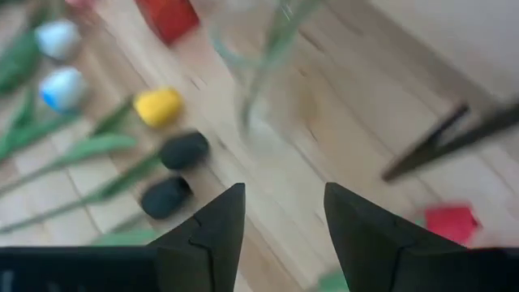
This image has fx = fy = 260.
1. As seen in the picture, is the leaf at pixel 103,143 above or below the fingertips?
above
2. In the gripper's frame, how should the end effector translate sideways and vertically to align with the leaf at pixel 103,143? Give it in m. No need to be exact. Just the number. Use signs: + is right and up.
(-0.17, -0.03)
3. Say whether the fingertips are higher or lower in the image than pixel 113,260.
higher
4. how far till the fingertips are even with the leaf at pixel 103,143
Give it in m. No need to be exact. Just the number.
0.15
